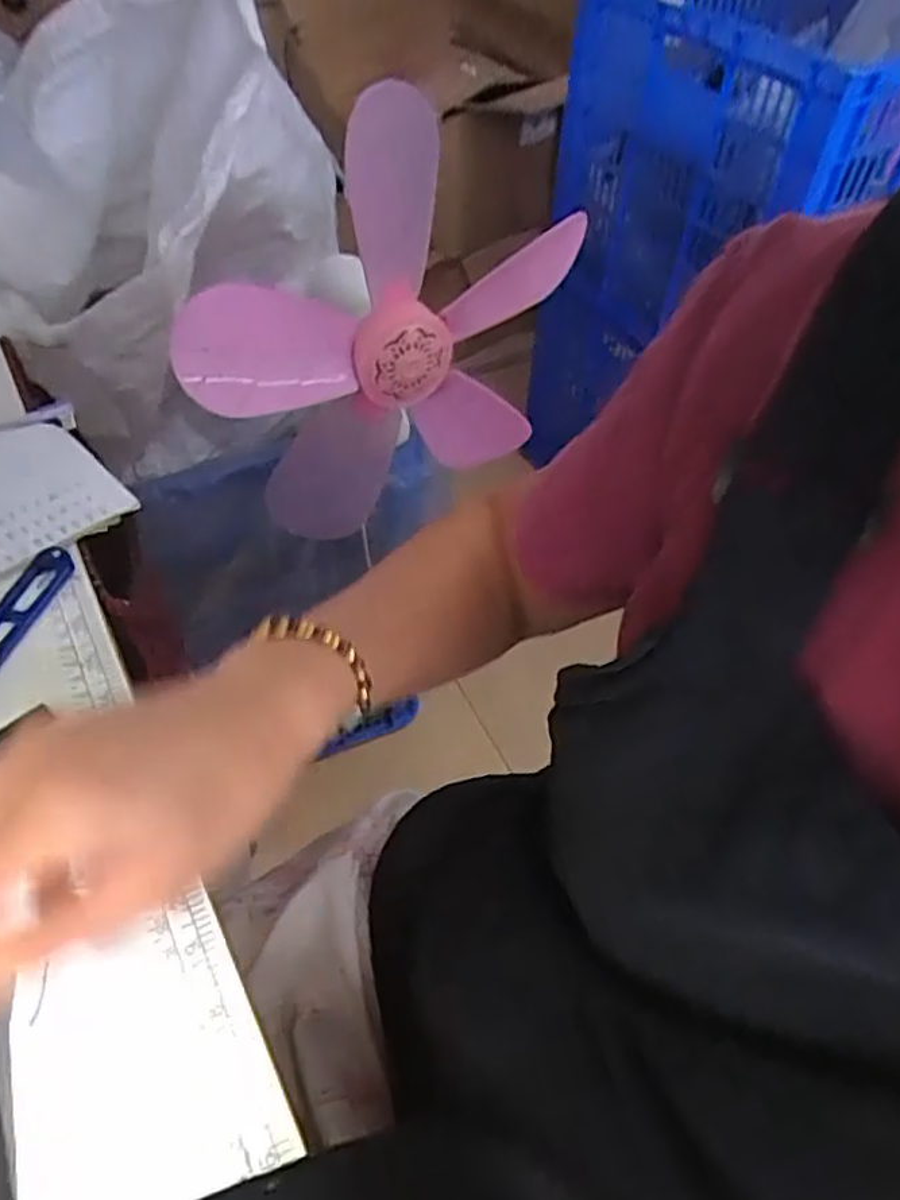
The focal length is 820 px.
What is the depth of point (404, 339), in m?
0.522
